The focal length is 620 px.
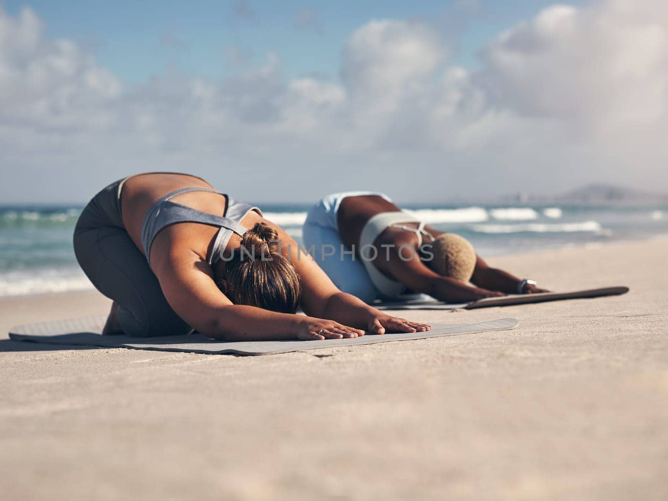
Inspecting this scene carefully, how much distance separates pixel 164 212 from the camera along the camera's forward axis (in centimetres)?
332

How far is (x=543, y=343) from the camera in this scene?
7.66ft

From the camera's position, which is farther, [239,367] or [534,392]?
[239,367]

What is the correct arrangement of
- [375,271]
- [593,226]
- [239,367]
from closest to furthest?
[239,367] < [375,271] < [593,226]

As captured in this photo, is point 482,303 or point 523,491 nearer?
point 523,491

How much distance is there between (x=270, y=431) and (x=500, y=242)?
52.4 feet

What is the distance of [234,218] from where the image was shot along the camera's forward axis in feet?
11.2

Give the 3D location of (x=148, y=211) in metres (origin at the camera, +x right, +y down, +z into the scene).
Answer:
(-1.05, -0.22, 3.51)

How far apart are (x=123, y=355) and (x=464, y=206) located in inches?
2295

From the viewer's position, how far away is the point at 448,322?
12.5ft

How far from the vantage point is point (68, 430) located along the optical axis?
5.05 ft

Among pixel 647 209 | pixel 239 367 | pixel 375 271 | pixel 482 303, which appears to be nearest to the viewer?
pixel 239 367

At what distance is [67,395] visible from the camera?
1.91 meters

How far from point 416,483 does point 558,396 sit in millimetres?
577

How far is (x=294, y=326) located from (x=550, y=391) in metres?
1.38

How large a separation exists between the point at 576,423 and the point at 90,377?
63.4 inches

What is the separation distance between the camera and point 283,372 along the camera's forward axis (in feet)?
6.85

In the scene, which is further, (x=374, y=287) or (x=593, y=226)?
(x=593, y=226)

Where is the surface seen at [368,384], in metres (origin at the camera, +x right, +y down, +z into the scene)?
(0.10, 0.39, 1.81)

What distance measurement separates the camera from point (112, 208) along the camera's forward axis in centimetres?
387

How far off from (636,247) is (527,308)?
28.8 ft

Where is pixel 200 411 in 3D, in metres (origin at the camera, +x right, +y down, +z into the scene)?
(-0.35, 0.43, 1.66)

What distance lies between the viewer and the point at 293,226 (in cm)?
2882
